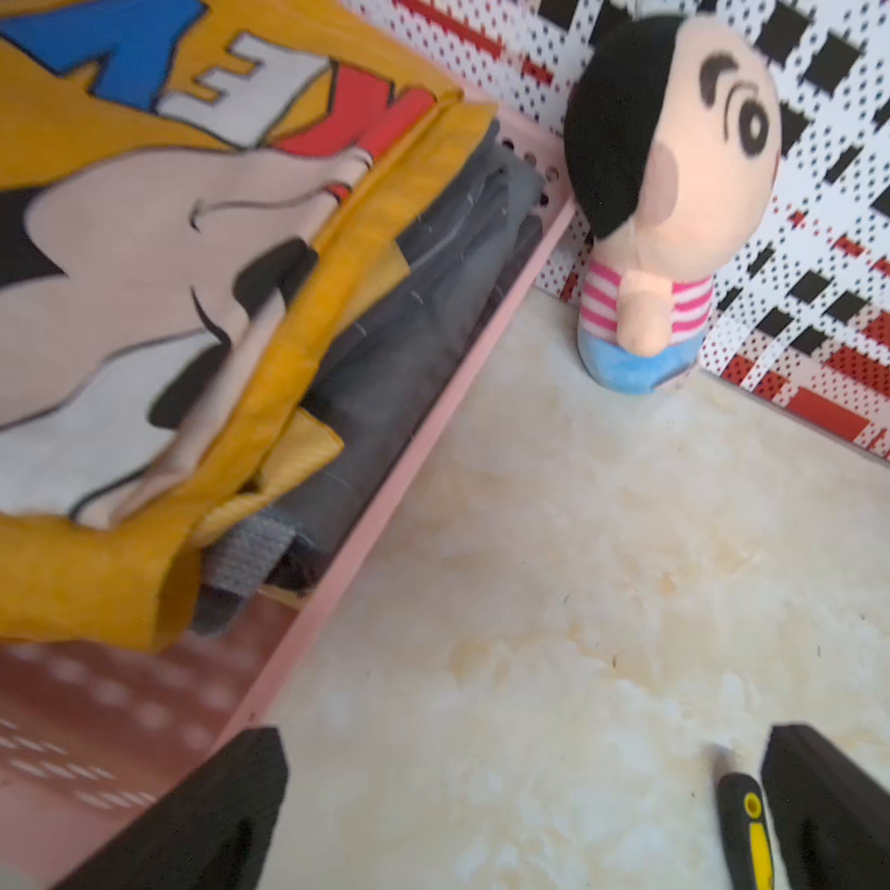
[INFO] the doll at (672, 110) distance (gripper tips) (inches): 8.7
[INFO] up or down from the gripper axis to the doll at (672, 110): up
